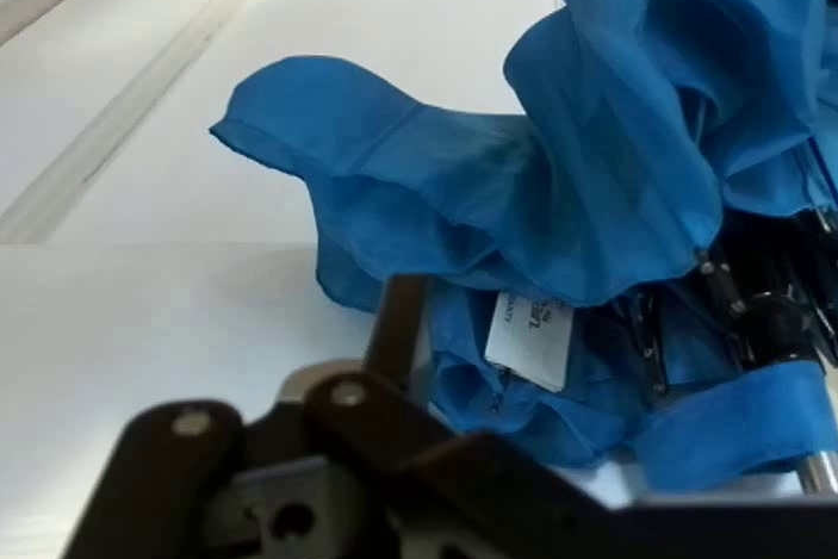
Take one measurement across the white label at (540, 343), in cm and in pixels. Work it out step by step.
True span: about 2.8 cm
Edge pixels: (488, 335), (569, 349)
Apparent span = sqrt((569 - 488)^2 + (349 - 335)^2) = 82 px
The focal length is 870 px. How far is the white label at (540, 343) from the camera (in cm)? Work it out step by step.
Depth = focal length * true span / apparent span = 870 * 2.8 / 82 = 29.7 cm
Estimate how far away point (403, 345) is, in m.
0.13
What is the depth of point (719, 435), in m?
0.25
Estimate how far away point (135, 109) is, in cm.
56.3
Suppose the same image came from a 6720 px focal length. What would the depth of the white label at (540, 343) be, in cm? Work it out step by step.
Depth = focal length * true span / apparent span = 6720 * 2.8 / 82 = 229.5 cm
